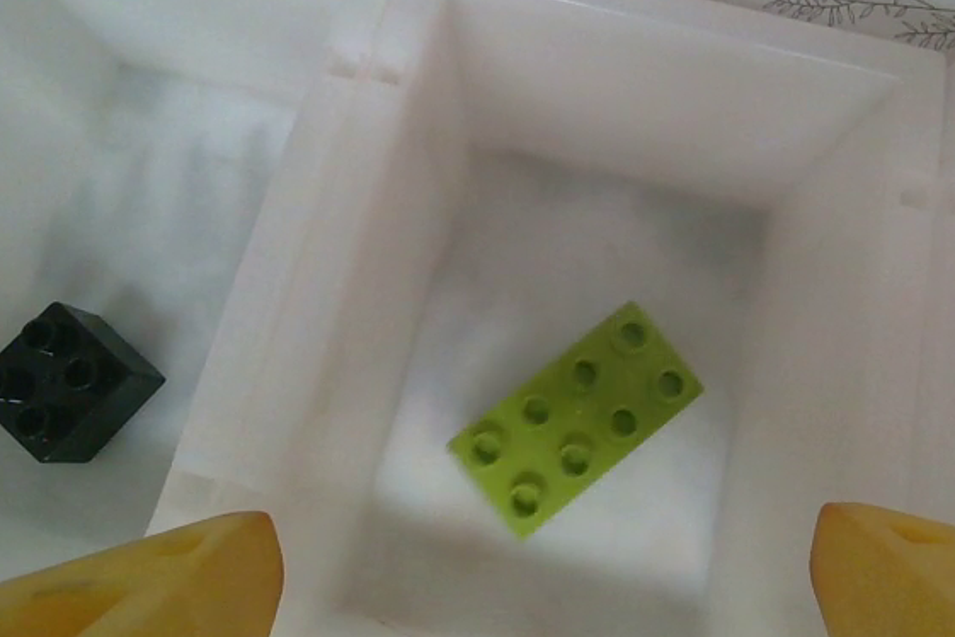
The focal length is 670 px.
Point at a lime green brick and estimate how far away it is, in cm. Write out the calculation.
Pixel: (577, 418)
Opposite edges: (483, 493), (670, 345)
Size in pixels = √((670 - 483)² + (493 - 345)²) = 238 px
Real size ≈ 6.3 cm
Depth = focal length × real size / size in pixels = 670 × 6.3 / 238 = 17.7 cm
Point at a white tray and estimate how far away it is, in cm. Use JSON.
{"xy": [671, 33], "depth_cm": 15.4}
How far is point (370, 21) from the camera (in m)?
0.142
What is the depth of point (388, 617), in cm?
18.2
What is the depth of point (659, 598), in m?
0.185
